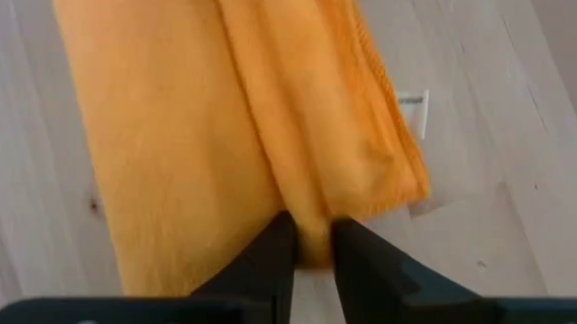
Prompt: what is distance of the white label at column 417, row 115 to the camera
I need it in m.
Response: 0.139 meters

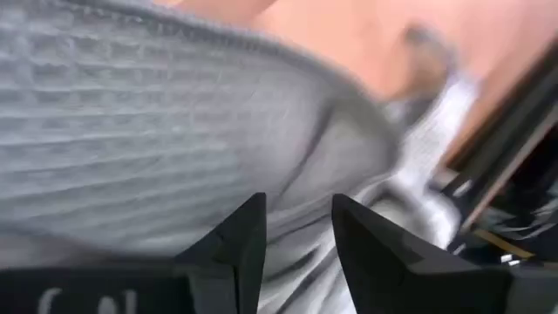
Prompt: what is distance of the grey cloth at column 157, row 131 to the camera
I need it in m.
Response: 0.092 meters

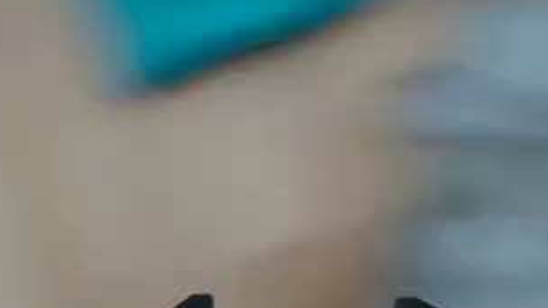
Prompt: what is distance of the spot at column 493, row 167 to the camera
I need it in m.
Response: 0.229 meters

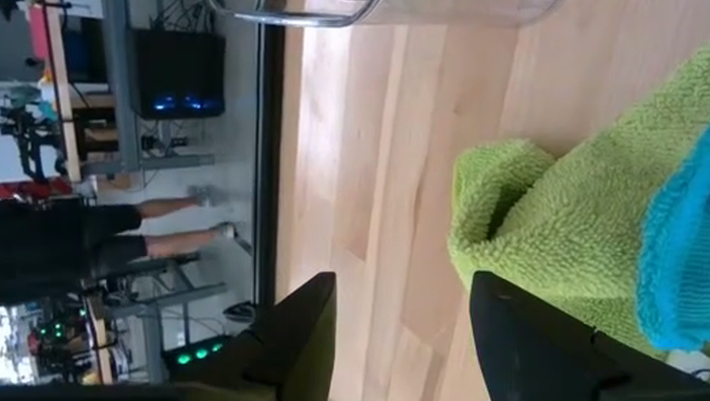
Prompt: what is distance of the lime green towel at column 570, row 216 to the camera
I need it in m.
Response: 0.151 meters

